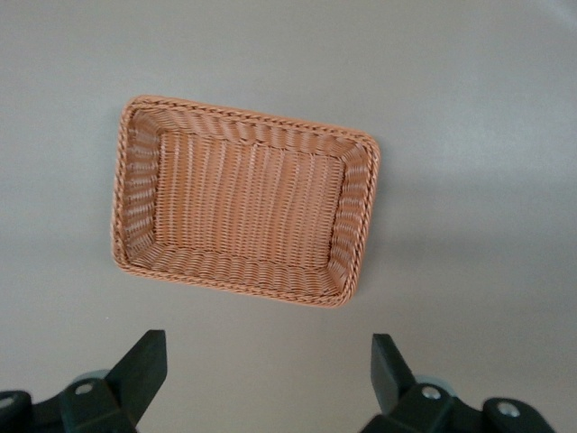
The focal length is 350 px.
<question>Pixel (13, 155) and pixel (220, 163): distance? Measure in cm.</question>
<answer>31.5 cm or so.</answer>
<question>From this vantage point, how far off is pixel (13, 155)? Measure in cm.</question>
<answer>52.2 cm or so.</answer>
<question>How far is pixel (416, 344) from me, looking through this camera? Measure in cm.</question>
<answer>Approximately 56.5 cm.</answer>
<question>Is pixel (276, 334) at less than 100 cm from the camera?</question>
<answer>yes</answer>
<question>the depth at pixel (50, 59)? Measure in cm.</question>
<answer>That's 50.1 cm.</answer>
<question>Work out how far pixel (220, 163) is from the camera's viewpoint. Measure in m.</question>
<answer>Roughly 0.520 m from the viewpoint.</answer>
